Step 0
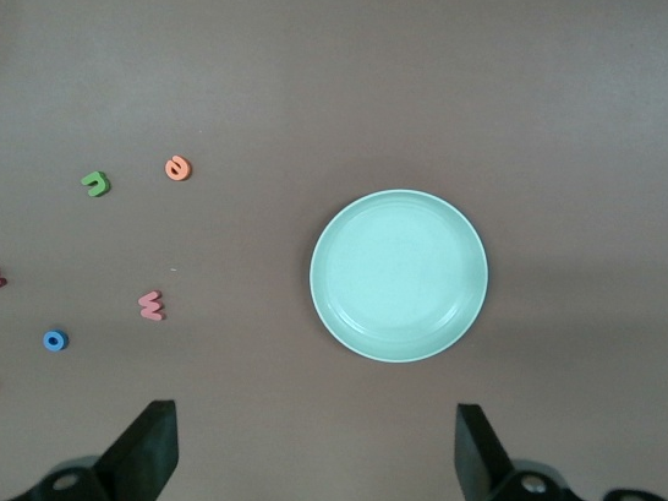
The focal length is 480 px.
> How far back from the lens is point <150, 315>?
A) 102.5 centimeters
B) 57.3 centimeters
B) 57.3 centimeters
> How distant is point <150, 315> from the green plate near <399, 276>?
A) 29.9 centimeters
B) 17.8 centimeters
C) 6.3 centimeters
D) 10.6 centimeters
A) 29.9 centimeters
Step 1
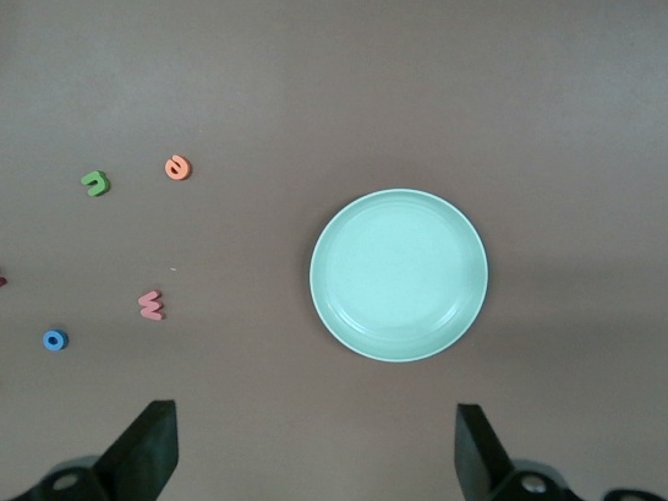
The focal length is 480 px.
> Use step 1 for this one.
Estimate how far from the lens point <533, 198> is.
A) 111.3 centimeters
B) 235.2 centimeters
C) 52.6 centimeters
C) 52.6 centimeters
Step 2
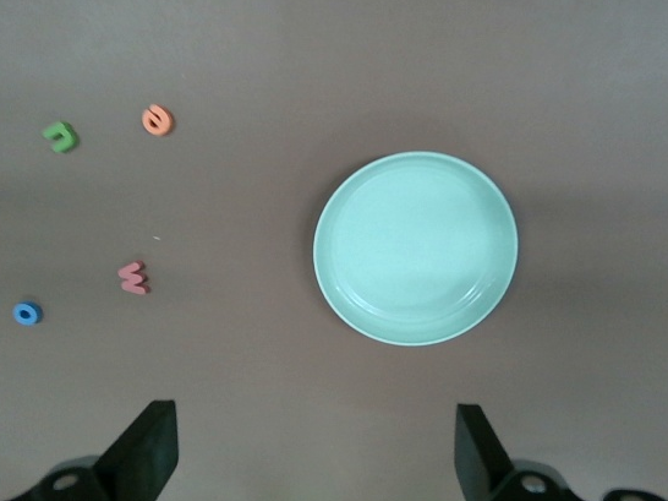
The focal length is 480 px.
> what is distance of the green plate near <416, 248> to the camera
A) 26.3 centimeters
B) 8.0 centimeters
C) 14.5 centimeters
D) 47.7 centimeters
D) 47.7 centimeters
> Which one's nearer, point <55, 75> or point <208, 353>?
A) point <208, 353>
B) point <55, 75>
B) point <55, 75>
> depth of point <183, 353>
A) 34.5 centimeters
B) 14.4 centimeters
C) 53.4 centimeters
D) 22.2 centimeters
C) 53.4 centimeters
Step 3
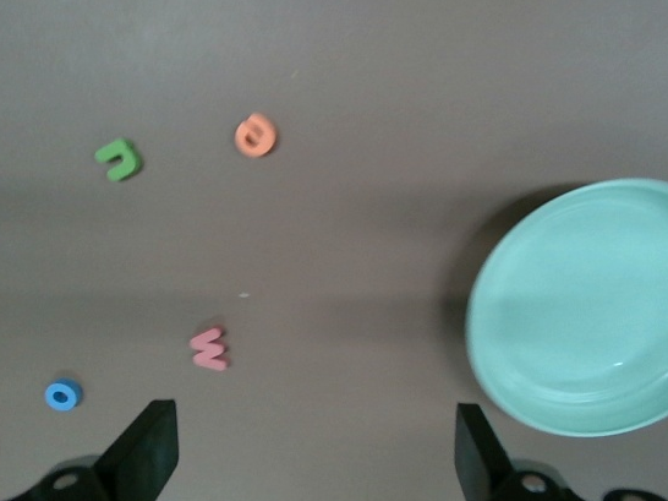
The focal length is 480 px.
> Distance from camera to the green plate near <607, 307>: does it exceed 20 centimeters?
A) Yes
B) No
A) Yes
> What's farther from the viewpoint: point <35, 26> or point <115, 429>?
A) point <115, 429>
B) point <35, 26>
A) point <115, 429>
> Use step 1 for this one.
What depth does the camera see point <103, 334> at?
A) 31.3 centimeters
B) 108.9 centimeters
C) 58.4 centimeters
C) 58.4 centimeters
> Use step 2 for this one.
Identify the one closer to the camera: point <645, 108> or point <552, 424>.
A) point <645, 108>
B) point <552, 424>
A) point <645, 108>
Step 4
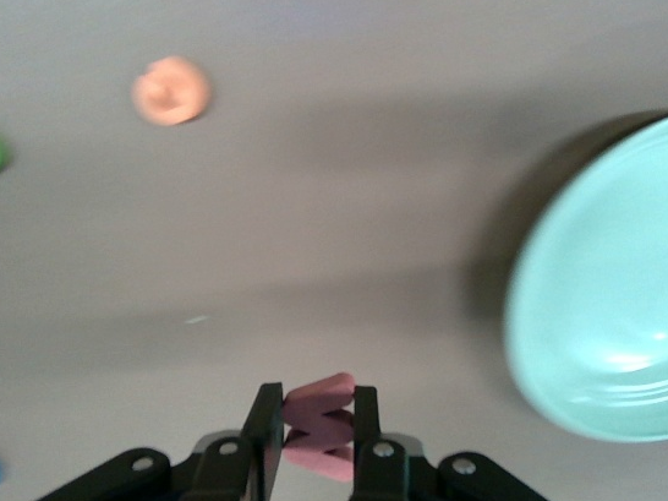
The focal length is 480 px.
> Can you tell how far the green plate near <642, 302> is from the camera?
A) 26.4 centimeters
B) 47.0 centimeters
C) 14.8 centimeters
A) 26.4 centimeters
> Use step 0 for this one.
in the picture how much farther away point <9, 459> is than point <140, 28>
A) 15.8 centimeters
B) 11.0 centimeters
B) 11.0 centimeters
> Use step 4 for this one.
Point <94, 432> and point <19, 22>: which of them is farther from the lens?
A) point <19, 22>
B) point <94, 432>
B) point <94, 432>
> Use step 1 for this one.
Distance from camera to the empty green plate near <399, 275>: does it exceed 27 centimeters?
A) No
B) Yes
B) Yes
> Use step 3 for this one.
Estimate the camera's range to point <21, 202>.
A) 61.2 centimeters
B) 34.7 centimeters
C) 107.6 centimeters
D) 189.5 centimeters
B) 34.7 centimeters
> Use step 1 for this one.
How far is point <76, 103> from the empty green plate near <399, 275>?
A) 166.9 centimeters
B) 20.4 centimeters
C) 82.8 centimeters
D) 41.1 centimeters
D) 41.1 centimeters
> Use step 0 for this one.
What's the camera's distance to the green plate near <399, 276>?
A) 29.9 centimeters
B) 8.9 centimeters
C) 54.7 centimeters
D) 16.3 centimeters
C) 54.7 centimeters
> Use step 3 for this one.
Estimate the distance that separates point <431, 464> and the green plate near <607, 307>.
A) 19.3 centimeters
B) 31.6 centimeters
A) 19.3 centimeters
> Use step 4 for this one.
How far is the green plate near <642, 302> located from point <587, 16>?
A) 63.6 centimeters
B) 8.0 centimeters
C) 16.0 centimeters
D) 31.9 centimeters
C) 16.0 centimeters
